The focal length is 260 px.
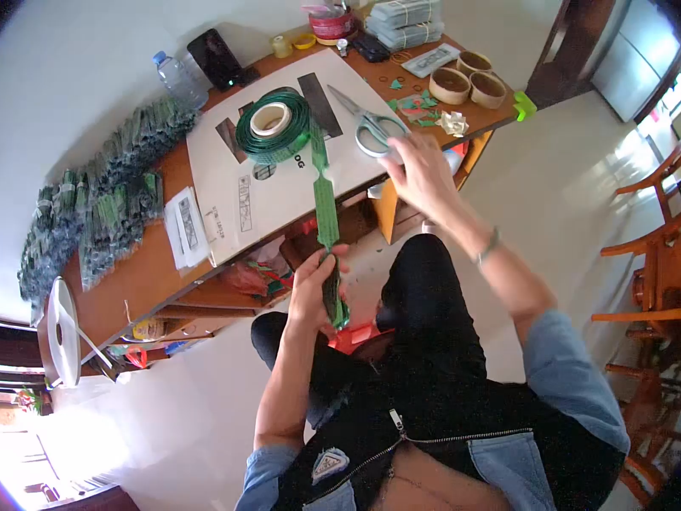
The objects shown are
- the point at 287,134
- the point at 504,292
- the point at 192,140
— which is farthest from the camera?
the point at 192,140

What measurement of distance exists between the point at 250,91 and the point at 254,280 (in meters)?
0.604

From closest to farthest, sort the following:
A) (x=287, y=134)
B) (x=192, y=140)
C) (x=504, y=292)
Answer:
1. (x=504, y=292)
2. (x=287, y=134)
3. (x=192, y=140)

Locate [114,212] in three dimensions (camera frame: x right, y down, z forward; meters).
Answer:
(-0.511, -0.094, 0.420)

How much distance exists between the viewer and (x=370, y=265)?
1.118m

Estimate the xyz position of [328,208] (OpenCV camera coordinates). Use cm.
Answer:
(-1.9, -7.1, 39.3)

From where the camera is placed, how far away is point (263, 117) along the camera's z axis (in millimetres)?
443

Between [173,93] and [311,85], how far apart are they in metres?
0.345

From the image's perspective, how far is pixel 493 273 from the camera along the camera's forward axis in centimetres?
29.4

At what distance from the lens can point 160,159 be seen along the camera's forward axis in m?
0.479

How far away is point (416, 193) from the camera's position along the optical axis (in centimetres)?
31.2

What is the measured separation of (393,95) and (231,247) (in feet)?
1.358

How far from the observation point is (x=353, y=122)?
1.348 ft

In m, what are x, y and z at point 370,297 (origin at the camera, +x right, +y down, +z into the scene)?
(0.126, 0.179, 1.106)

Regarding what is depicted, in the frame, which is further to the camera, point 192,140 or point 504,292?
point 192,140

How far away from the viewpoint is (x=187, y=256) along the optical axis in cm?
41.4

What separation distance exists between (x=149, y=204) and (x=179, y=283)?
0.193m

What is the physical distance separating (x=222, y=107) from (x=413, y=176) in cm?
47.0

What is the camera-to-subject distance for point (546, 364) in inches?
7.48

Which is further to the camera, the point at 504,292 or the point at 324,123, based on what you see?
the point at 324,123

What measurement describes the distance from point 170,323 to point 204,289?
23.7cm

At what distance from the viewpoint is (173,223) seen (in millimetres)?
435
